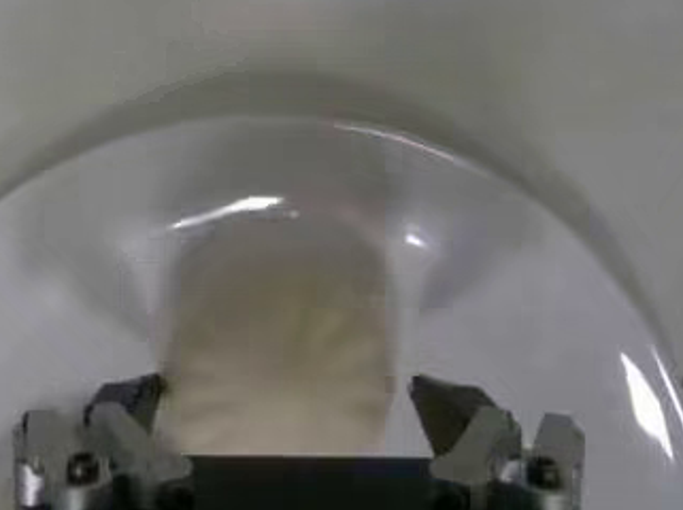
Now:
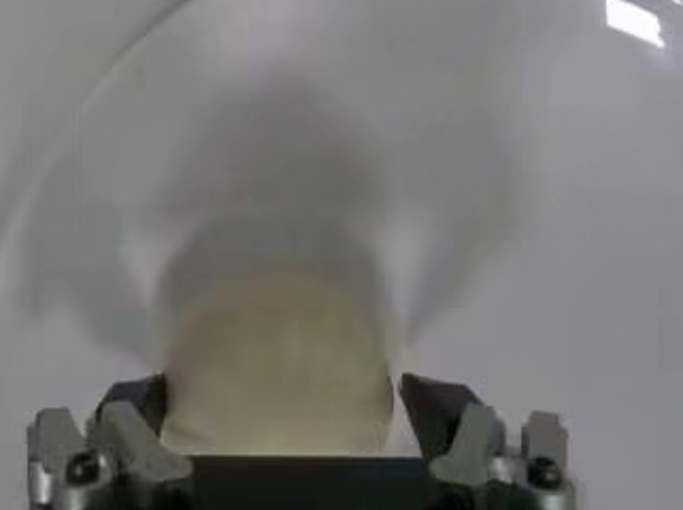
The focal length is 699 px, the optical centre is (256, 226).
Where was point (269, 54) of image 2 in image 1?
[100, 230]
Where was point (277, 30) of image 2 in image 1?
[108, 208]
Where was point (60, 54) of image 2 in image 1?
out of view
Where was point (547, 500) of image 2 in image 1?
on the gripper
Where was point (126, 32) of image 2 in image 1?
out of view
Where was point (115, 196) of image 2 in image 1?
out of view
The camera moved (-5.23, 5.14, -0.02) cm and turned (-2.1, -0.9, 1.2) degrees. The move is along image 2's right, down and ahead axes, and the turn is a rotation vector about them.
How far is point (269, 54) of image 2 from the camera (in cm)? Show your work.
Same point in image 1: (100, 230)
Lens distortion: small
With the camera's turn undone = (100, 230) rotated by (2.1, 0.9, -1.2) degrees = (111, 208)
Disparity in x = 111 − 269 = -158 px
Pixels from centre = 111 − 256 = -145 px
Depth = (focal length × move right − pixels from centre × move ahead) / disparity = (699 × (-5.23) − (-145) × (-0.02)) / (-158) = (-3655.77 − 2.9) / (-158) = -3658.67 / (-158) = 23.2 cm
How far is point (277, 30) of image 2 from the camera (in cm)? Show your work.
Same point in image 1: (108, 208)
Lens distortion: small
With the camera's turn undone = (108, 208) rotated by (2.1, 0.9, -1.2) degrees = (119, 185)
Disparity in x = 119 − 277 = -158 px
Pixels from centre = 119 − 256 = -137 px
Depth = (focal length × move right − pixels from centre × move ahead) / disparity = (699 × (-5.23) − (-137) × (-0.02)) / (-158) = (-3655.77 − 2.74) / (-158) = -3658.51 / (-158) = 23.2 cm
